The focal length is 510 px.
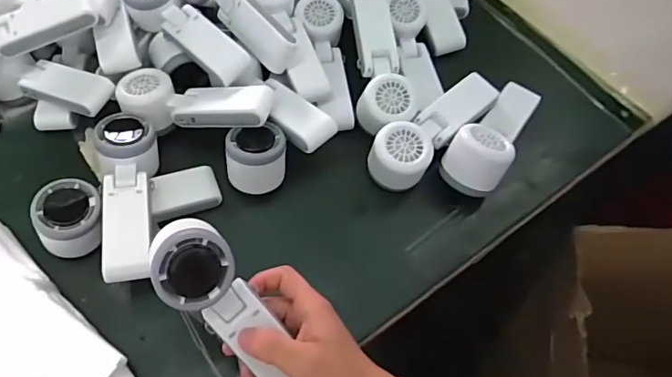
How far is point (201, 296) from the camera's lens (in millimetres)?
366

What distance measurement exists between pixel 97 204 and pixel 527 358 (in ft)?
1.923

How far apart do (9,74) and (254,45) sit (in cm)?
25.8

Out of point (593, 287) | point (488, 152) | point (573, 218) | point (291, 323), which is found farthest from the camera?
point (593, 287)

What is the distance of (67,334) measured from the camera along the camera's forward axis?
0.405 m

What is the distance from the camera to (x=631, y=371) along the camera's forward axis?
1000 mm

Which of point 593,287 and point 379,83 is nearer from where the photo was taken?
point 379,83

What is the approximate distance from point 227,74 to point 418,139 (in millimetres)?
201

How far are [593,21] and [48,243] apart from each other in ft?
2.868

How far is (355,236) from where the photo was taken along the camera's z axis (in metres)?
0.517

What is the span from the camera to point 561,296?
0.674 m

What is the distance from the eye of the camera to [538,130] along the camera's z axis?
1.885 feet

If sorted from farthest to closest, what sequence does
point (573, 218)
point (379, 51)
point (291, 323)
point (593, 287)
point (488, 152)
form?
point (593, 287) > point (573, 218) > point (379, 51) > point (488, 152) > point (291, 323)

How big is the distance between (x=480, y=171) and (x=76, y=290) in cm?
39.4

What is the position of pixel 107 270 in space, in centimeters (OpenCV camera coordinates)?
(-19.1, 6.8, 41.9)

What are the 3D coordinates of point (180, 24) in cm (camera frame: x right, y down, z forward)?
(-16.2, -17.2, 51.5)

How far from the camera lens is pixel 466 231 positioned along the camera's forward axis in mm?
533

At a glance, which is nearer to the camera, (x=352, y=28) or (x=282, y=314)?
(x=282, y=314)

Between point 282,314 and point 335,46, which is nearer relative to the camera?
point 282,314

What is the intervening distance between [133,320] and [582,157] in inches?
18.92

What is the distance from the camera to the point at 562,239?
699 mm

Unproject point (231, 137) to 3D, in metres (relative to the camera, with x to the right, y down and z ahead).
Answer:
(-0.102, -0.050, 0.488)

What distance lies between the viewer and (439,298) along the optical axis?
0.875 m
